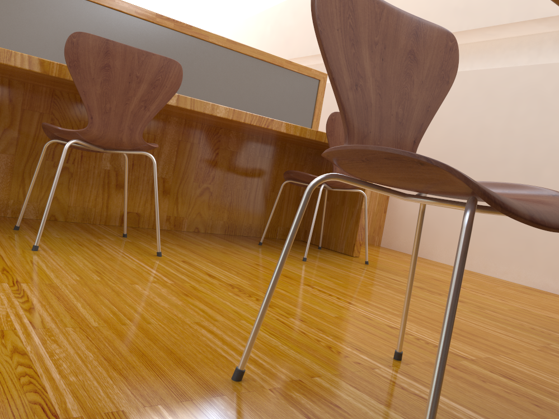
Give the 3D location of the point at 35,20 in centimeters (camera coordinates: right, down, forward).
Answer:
(-101, -78, 206)

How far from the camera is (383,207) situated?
11.4 ft

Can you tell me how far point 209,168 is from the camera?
258 centimetres

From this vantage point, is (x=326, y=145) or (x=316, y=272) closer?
(x=316, y=272)

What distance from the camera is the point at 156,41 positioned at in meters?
2.37

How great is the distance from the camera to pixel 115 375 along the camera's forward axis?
2.49ft

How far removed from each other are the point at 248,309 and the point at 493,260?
2044mm

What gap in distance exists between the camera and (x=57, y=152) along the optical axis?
2.14 m

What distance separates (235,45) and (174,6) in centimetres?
518

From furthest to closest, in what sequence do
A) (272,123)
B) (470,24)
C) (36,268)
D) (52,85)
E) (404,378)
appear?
(470,24), (272,123), (52,85), (36,268), (404,378)

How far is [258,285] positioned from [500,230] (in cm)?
183

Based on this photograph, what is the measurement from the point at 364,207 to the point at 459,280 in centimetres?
211

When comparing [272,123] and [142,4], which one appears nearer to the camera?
[272,123]

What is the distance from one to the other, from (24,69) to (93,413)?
1.36 metres

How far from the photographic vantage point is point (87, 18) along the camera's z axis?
7.14ft

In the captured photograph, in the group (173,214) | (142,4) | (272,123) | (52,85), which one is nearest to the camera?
(52,85)

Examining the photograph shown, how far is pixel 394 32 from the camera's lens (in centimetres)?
91

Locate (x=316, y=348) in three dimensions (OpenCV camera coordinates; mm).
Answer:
(78, 294, 1045)

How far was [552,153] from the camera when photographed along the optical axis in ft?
8.66

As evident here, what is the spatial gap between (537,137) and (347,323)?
200 cm

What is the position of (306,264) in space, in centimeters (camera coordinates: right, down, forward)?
(12, 24, 213)

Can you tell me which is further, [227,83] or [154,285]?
[227,83]

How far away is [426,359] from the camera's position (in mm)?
1099
